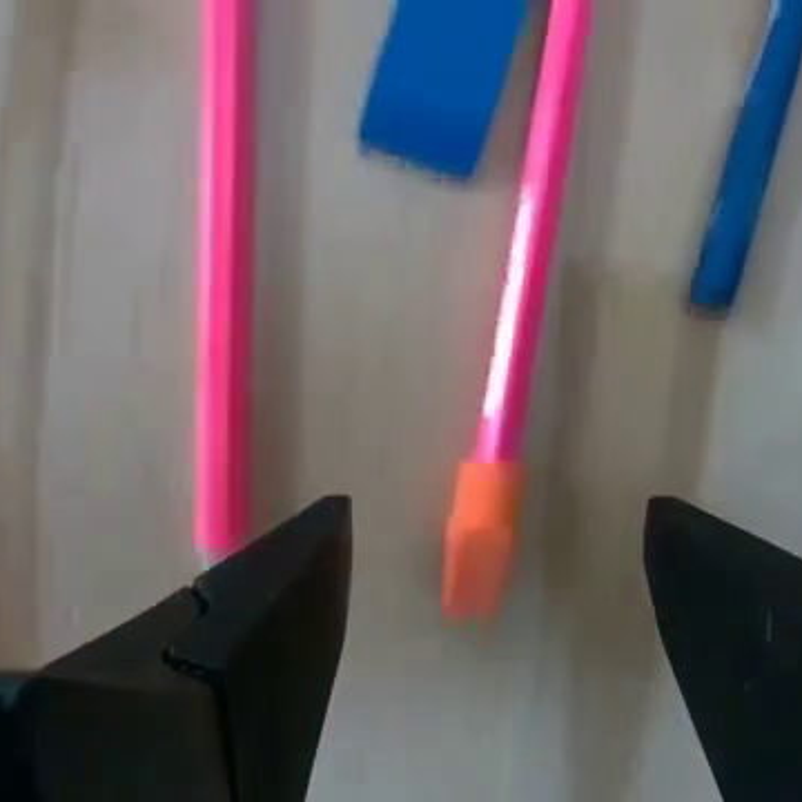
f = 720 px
Which piece, right or left, would the blue crayon at pixel 754,157 land in if the picture were sliced top to bottom at a point between the pink pencil at pixel 513,335 and the blue crayon at pixel 754,157? right
If the blue eraser at pixel 442,87 drifted to the right in the image, would it gain clearance from the blue crayon at pixel 754,157? no
